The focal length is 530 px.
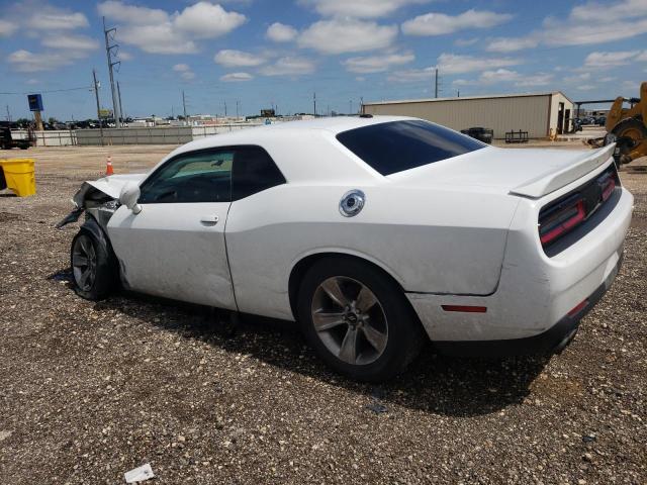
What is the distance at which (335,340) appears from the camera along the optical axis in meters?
3.29

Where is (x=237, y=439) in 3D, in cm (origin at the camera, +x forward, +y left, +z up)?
(278, 45, -103)

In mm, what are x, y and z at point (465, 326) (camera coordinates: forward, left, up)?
(2715, -731, -434)

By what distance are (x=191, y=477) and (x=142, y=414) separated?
69 cm

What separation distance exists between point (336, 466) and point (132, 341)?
7.11 ft

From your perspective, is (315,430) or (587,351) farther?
(587,351)

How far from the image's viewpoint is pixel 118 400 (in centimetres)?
321

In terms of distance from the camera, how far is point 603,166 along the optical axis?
10.9 feet

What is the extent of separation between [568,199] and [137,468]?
8.53 ft

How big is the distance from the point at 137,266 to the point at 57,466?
189cm

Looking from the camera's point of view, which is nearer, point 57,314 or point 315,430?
point 315,430

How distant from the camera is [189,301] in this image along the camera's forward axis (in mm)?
4016

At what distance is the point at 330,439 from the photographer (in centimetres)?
273

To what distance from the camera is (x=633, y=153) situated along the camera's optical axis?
1497 cm

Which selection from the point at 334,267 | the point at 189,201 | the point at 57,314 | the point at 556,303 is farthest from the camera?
the point at 57,314

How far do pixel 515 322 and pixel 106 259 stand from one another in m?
3.53

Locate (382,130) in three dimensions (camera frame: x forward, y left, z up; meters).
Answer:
(3.63, -0.41, 0.77)

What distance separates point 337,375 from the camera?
3348mm

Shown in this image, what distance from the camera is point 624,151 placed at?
14977mm

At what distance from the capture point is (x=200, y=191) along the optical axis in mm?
3898

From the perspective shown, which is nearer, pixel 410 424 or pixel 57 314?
pixel 410 424

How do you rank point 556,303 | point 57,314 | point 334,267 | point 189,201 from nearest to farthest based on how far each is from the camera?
point 556,303 < point 334,267 < point 189,201 < point 57,314

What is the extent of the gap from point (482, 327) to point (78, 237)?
3884 millimetres
